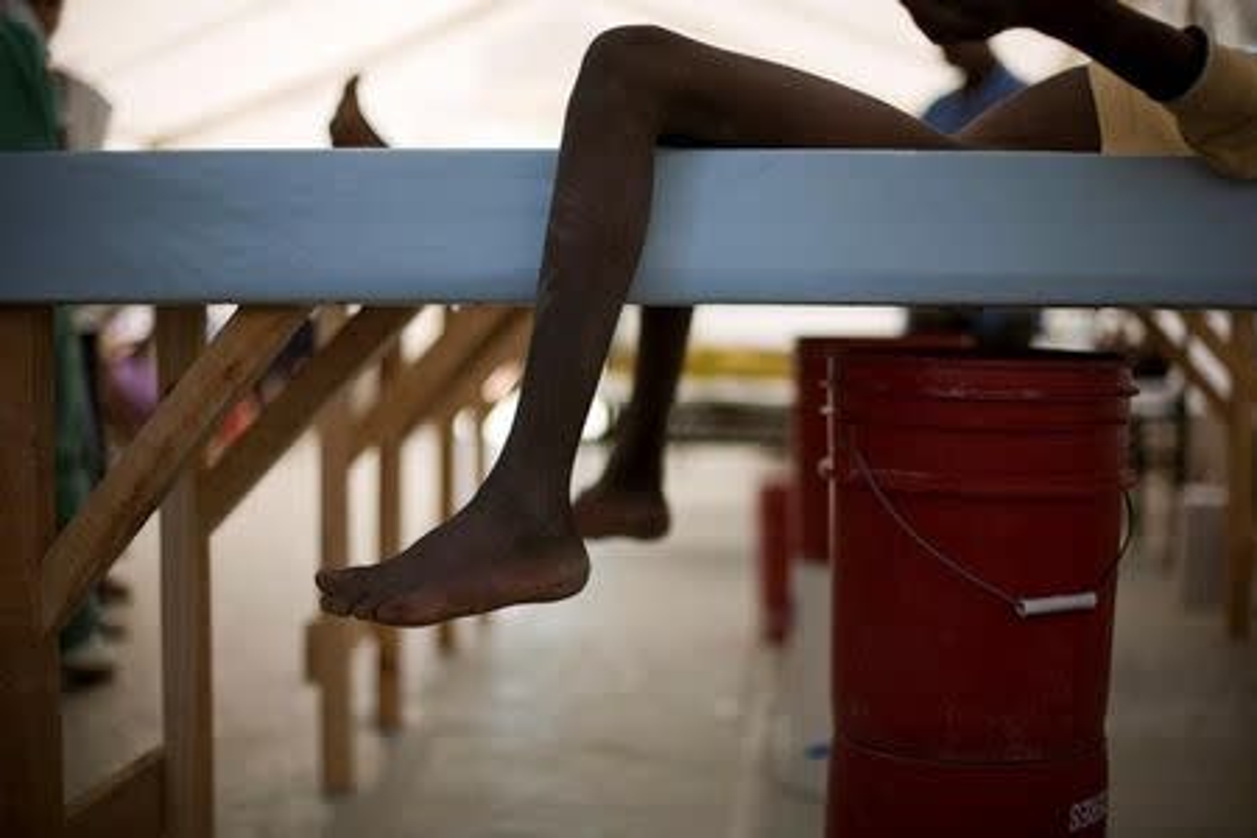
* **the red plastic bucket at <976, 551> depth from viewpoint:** 6.2 feet
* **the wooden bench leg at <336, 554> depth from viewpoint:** 8.7 feet
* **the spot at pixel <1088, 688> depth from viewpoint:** 6.3 feet
